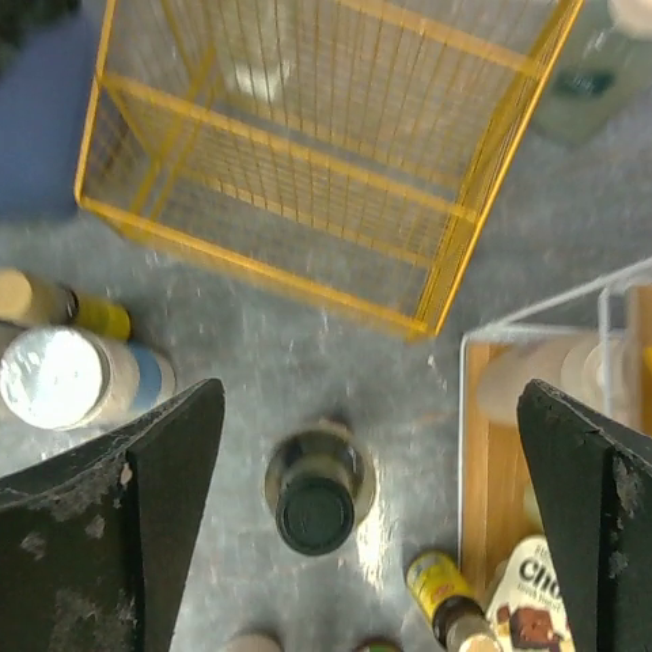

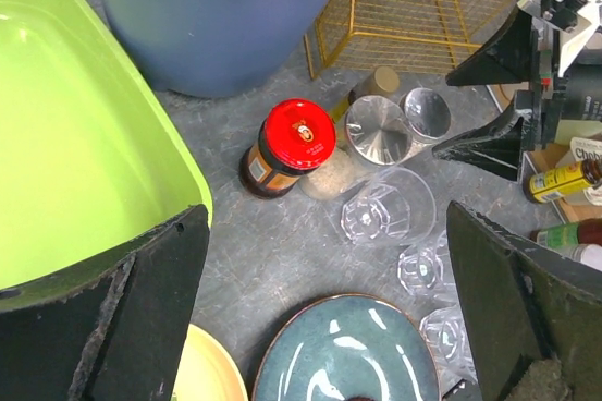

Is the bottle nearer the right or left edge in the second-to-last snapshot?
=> Right
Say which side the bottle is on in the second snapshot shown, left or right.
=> Right
